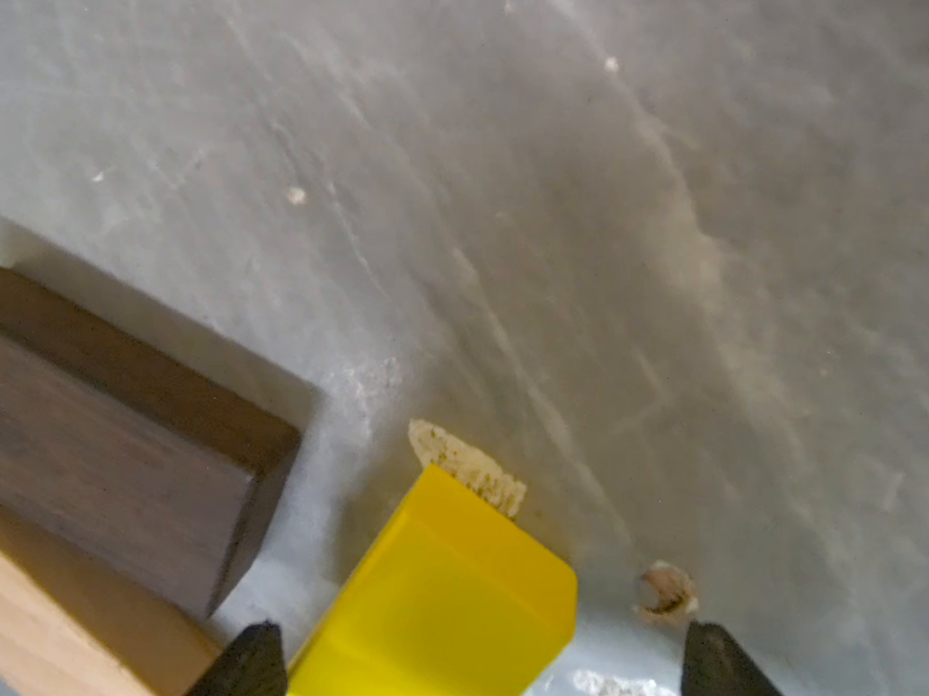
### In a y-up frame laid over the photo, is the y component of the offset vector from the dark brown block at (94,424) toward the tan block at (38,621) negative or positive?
negative

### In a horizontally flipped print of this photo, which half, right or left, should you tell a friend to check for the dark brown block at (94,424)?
right

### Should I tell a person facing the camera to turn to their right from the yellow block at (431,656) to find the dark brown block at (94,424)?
yes

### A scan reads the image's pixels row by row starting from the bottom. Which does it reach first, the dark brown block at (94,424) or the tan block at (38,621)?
the tan block

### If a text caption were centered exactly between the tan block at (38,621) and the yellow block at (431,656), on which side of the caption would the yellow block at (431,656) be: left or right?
right

